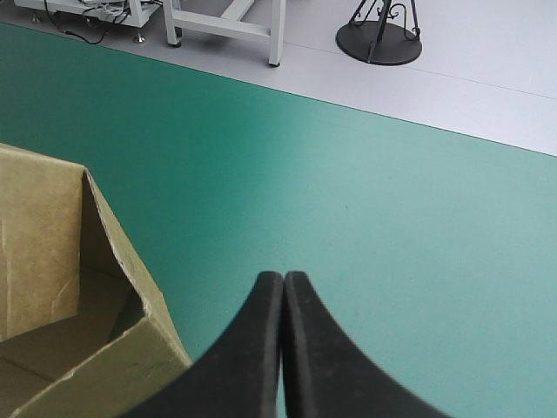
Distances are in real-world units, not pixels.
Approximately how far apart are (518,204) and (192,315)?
1.442ft

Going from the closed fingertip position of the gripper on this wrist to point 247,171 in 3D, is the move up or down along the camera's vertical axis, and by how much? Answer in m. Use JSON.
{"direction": "up", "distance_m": 0.055}

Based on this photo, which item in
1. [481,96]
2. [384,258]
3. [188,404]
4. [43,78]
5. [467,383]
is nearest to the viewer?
[188,404]

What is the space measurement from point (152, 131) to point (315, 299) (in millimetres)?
567

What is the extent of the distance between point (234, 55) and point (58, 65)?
4.523 ft

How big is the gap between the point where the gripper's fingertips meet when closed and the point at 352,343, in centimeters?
4.1

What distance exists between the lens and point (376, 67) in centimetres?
203.0

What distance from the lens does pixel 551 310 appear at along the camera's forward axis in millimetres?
466

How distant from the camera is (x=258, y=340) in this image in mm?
83

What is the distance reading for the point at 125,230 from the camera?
50.1cm

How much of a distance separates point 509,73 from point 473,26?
18.70 inches

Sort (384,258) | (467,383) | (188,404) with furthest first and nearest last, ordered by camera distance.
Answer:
(384,258), (467,383), (188,404)

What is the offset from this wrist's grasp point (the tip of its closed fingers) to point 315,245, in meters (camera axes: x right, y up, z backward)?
(0.043, -0.034, -0.381)

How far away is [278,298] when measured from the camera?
0.331ft

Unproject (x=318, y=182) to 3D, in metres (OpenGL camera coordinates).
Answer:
(0.054, 0.009, -0.576)

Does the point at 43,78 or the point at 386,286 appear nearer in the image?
the point at 386,286

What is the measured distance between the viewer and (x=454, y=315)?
0.453 m

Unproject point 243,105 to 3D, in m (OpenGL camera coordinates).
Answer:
(-0.055, 0.132, -0.684)

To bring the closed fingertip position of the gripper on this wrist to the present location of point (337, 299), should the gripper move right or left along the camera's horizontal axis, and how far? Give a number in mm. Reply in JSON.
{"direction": "right", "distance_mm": 62}

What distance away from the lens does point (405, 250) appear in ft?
1.663

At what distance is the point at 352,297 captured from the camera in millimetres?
460

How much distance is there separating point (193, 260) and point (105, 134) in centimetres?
25.6

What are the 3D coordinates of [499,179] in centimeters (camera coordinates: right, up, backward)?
(31.0, 1.3, -60.4)

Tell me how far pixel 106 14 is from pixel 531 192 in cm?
193.2

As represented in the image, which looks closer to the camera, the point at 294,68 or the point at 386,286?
the point at 386,286

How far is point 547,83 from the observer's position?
2031mm

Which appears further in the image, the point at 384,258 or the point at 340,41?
the point at 340,41
